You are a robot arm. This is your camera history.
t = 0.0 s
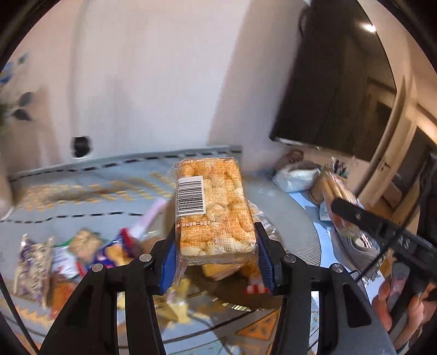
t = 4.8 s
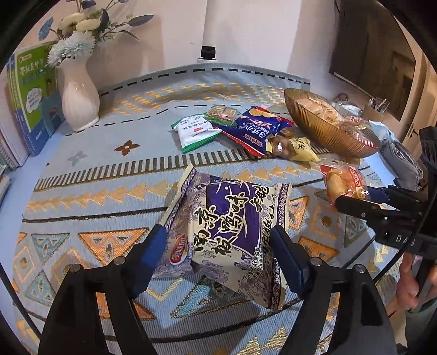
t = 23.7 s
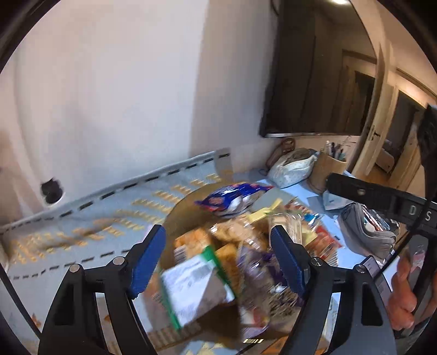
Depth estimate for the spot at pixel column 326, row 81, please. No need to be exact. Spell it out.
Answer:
Twenty-eight centimetres.
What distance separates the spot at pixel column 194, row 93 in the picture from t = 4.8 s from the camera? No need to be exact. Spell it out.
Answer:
Thirty-two centimetres.
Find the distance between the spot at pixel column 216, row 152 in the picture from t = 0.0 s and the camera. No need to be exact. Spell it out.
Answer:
Thirty-six centimetres.
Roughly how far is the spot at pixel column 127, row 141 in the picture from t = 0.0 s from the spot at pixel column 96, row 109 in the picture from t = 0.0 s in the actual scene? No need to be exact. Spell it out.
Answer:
Ten centimetres.
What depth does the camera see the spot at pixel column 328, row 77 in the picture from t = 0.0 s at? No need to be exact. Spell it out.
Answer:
Twenty-six centimetres.
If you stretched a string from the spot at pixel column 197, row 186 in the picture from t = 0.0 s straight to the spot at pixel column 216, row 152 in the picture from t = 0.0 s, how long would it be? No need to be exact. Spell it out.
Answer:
Twenty-six centimetres.
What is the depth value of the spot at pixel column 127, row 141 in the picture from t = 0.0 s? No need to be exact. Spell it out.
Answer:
Thirty-one centimetres.
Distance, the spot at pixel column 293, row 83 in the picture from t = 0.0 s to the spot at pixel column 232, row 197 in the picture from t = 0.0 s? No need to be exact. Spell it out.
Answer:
Twenty-eight centimetres.
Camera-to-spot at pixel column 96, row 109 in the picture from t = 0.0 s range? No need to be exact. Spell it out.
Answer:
Twenty-four centimetres.
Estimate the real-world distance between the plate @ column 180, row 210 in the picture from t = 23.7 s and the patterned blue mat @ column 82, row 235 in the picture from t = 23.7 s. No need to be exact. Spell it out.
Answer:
Eighteen centimetres.
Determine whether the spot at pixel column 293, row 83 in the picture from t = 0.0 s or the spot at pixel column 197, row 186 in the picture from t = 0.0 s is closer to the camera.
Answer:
The spot at pixel column 197, row 186 in the picture from t = 0.0 s.
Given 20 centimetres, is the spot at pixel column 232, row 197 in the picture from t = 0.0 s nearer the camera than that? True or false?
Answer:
True.
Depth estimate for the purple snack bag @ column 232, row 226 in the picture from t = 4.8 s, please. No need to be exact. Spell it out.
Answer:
Eleven centimetres.
